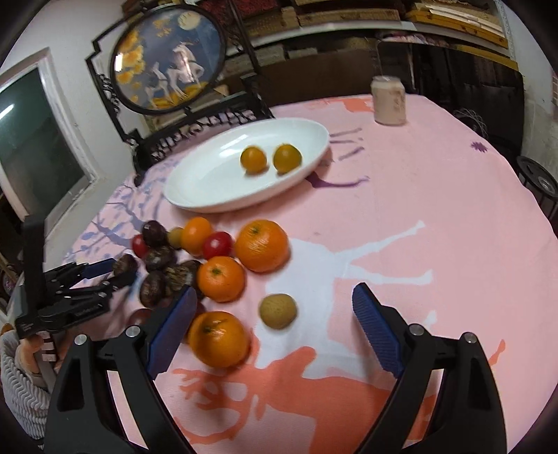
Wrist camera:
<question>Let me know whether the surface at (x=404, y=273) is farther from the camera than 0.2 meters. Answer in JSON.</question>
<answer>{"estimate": false}</answer>
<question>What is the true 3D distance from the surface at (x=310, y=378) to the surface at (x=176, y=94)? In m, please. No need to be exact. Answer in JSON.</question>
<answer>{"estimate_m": 0.58}</answer>
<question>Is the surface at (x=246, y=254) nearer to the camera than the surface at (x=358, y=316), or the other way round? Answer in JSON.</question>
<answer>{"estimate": "surface at (x=358, y=316)"}</answer>
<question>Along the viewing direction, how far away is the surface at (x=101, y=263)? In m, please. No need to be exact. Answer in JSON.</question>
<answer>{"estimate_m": 0.22}</answer>
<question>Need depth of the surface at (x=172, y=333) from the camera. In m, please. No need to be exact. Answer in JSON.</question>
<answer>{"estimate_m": 0.08}</answer>
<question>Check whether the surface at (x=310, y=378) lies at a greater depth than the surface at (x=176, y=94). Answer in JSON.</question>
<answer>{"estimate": false}</answer>
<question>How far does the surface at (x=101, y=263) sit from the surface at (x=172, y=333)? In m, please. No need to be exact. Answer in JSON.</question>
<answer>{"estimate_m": 0.24}</answer>
